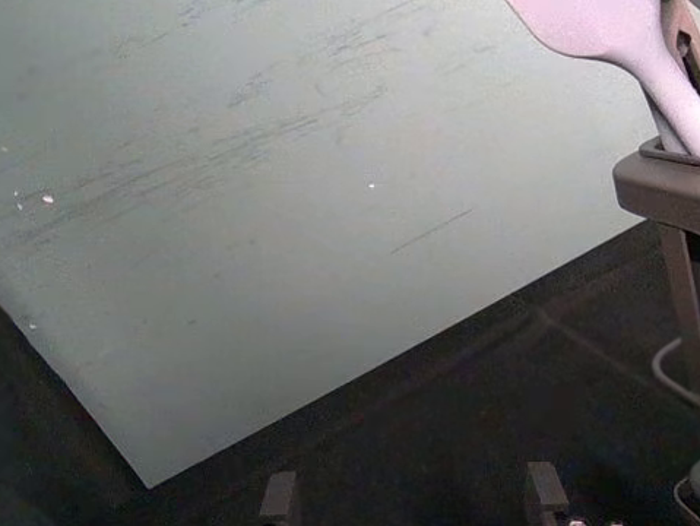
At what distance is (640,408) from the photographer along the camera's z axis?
0.959 feet

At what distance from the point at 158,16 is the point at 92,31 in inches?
2.46

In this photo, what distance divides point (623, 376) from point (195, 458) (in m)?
0.557

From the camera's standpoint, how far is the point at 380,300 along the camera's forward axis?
2.392ft

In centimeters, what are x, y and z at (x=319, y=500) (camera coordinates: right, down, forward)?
(-1.7, 13.6, 33.2)

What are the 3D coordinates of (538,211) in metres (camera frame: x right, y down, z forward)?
(0.254, -0.070, 0.758)

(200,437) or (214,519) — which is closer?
(214,519)

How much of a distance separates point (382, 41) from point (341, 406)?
0.425 meters

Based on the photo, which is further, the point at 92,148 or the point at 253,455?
the point at 92,148

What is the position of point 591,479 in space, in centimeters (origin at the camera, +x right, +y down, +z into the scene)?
(11.6, 10.5, 26.9)

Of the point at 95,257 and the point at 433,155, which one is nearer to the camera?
the point at 95,257

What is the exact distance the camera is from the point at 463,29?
2.170 ft

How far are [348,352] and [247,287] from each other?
15.7 centimetres

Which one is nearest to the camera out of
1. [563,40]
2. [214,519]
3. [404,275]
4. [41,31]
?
[563,40]

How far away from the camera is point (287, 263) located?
2.238 ft

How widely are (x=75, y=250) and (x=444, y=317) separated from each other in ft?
1.459

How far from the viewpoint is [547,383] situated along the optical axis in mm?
336

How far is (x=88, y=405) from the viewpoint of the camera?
2.180 feet

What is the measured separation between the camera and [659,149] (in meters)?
0.167

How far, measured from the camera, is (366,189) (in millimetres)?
683

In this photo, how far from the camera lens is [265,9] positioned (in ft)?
1.965

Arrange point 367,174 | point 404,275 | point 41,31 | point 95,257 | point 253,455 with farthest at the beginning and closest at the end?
point 404,275 → point 367,174 → point 95,257 → point 41,31 → point 253,455

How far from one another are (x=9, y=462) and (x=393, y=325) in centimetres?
43.5
